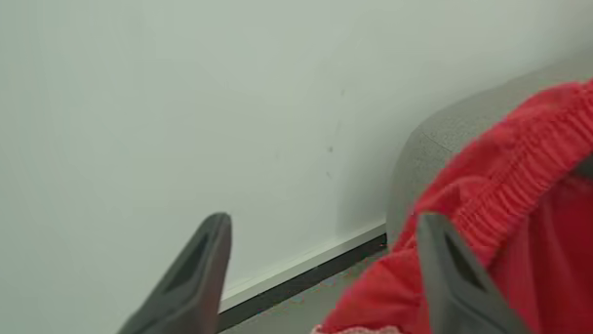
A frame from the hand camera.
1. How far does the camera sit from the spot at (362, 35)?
68.3 centimeters.
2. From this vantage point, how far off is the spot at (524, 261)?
14.2 centimeters.
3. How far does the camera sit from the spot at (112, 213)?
58.6 centimeters.
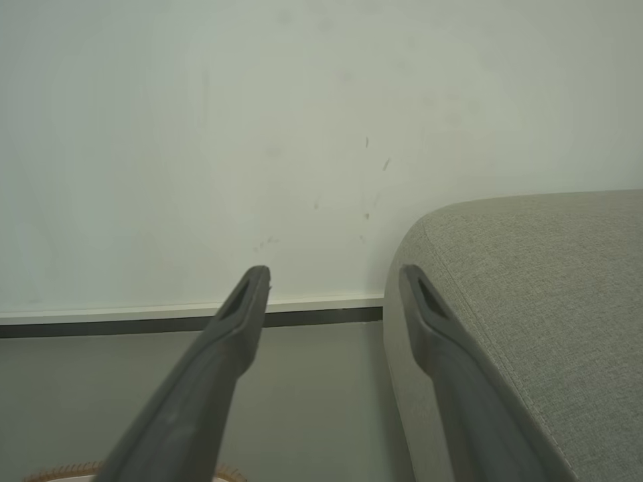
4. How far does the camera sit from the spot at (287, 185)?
54.1 centimeters.
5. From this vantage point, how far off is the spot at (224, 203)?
55.8 centimeters.
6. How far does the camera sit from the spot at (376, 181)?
53.2 centimeters.
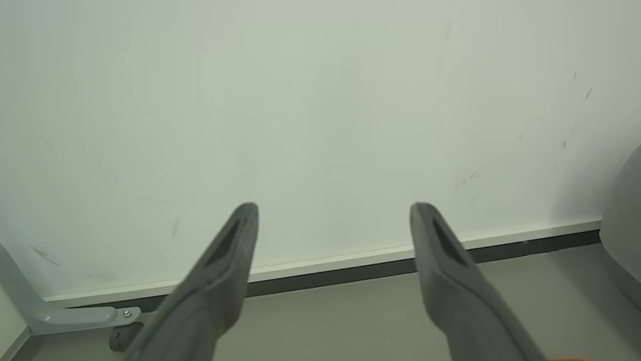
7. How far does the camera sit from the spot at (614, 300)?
65.3 centimeters.
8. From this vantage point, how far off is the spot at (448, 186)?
71.8 centimeters.
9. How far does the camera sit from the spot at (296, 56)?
60.8 centimeters.
